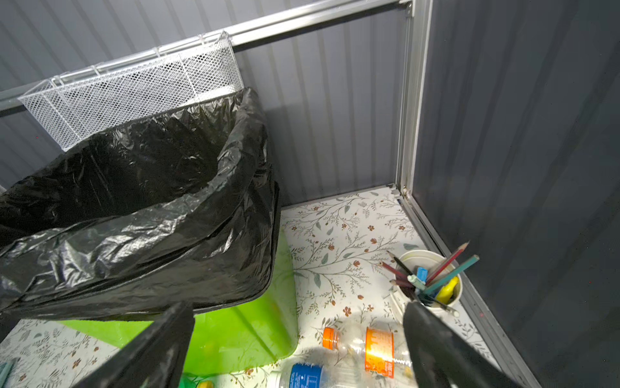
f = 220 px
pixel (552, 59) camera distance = 234 mm.
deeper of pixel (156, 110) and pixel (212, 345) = Pixel (156, 110).
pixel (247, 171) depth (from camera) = 192 mm.
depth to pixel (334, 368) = 374 mm.
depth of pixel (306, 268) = 527 mm.
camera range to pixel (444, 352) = 74 mm.
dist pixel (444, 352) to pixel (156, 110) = 517 mm.
